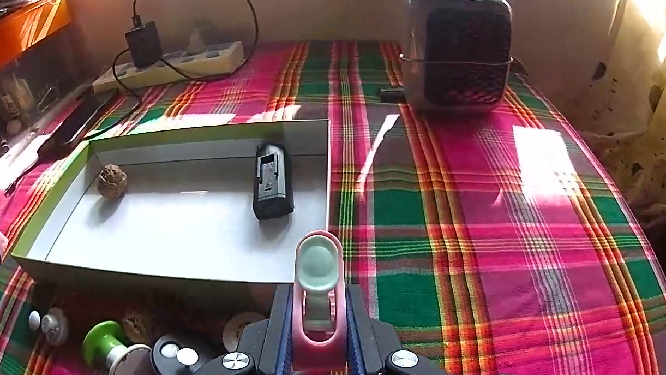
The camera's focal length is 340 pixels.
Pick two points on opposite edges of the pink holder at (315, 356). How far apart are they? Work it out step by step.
Physical size ≈ 1.8 cm
Opposite edges: (292, 301), (345, 301)
Apparent size = 345 − 292 = 53 px
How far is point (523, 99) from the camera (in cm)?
35.8
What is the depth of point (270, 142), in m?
0.27
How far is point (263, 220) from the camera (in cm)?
23.6
